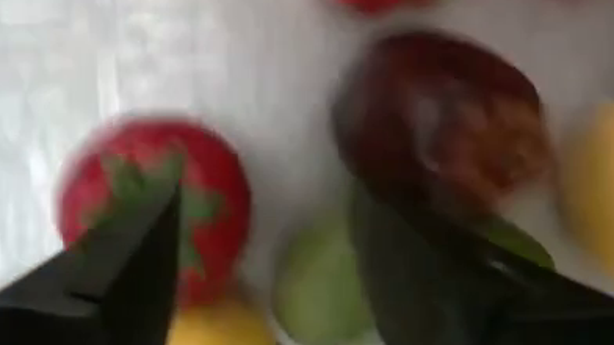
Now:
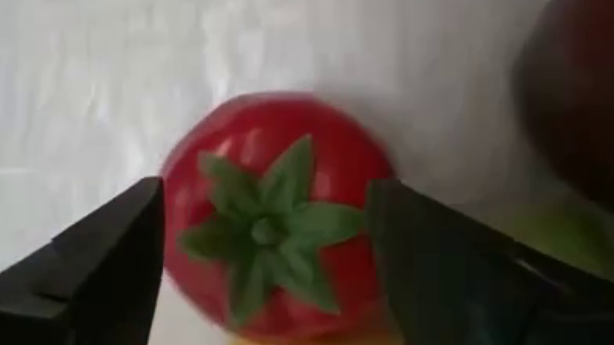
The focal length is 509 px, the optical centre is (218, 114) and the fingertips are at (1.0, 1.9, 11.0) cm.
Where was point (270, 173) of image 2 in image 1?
[155, 174]
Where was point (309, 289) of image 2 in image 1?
[193, 261]
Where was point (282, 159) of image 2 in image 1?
[164, 162]
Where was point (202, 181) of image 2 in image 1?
[104, 176]
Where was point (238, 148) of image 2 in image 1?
[131, 153]
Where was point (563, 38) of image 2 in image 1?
[362, 88]
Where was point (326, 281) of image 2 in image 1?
[199, 254]
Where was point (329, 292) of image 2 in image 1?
[201, 263]
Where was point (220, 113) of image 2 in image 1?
[122, 131]
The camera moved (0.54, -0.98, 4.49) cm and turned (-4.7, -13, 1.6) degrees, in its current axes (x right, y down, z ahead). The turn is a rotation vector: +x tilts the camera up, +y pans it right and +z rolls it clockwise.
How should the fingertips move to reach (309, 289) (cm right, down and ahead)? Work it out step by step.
Same point in image 1: (193, 261)
Lens distortion: small
With the camera's turn undone = (193, 261) rotated by (4.7, 13, -1.6) degrees = (312, 217)
Disparity in y = 217 − 289 = -72 px
Pixels from centre = 217 − 114 = 103 px
Depth = (focal length × move down − pixels from centre × move ahead) / disparity = (509 × (-0.98) − 103 × 4.49) / (-72) = (-498.82 − 462.47) / (-72) = -961.29 / (-72) = 13.4 cm
Right of the camera = (x − centre x) × depth / focal length = (309 − 218) × 13.4 / 509 = 2.4 cm
Down from the camera = (y − centre y) × depth / focal length = (289 − 114) × 13.4 / 509 = 4.6 cm
From the fingertips = (right, down, depth) − fingertips = (2.4, 4.6, 13.4) − (1.0, 1.9, 11.0) = (1.4, 2.7, 2.4) cm
Between the fingers? no
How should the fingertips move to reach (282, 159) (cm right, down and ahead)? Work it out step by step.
Same point in image 1: (164, 162)
Lens distortion: small
With the camera's turn undone = (164, 162) rotated by (4.7, 13, -1.6) degrees = (281, 120)
Disparity in y = 120 − 159 = -39 px
Pixels from centre = 120 − 114 = 6 px
Depth = (focal length × move down − pixels from centre × move ahead) / disparity = (509 × (-0.98) − 6 × 4.49) / (-39) = (-498.82 − 26.94) / (-39) = -525.76 / (-39) = 13.5 cm
Right of the camera = (x − centre x) × depth / focal length = (282 − 218) × 13.5 / 509 = 1.7 cm
Down from the camera = (y − centre y) × depth / focal length = (159 − 114) × 13.5 / 509 = 1.2 cm
From the fingertips = (right, down, depth) − fingertips = (1.7, 1.2, 13.5) − (1.0, 1.9, 11.0) = (0.7, -0.7, 2.5) cm
Between the fingers? no
